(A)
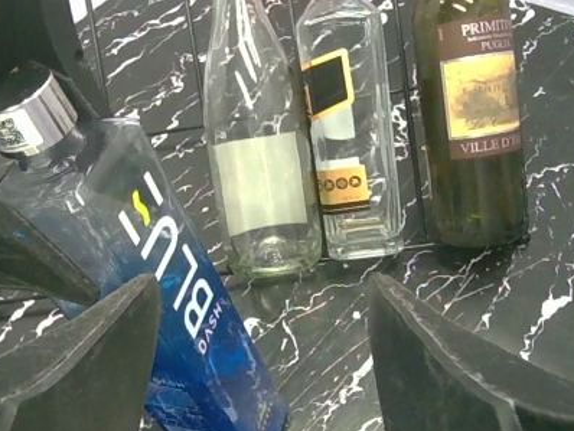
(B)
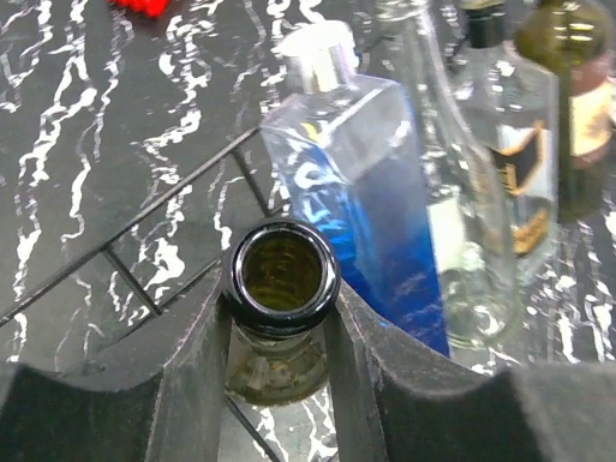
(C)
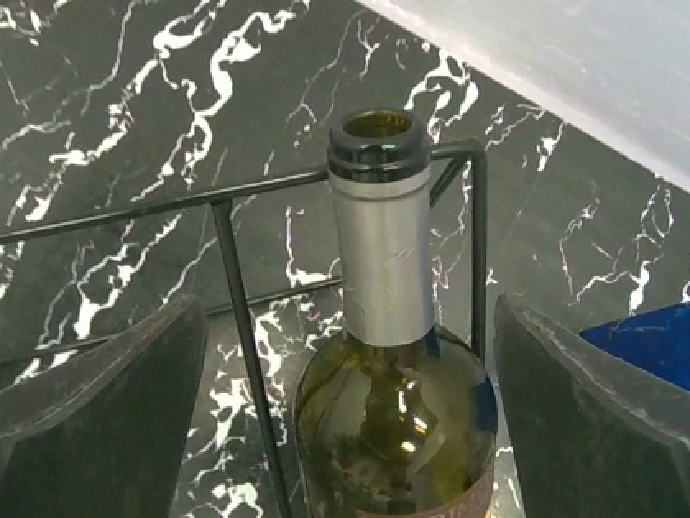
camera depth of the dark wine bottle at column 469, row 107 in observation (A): 42.3cm.
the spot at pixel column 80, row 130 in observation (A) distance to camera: 24.1cm.
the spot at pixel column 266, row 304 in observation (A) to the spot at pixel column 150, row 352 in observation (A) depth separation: 35.6cm.
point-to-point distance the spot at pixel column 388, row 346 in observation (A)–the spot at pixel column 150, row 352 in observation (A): 5.7cm.
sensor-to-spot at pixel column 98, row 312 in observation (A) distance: 11.1cm.
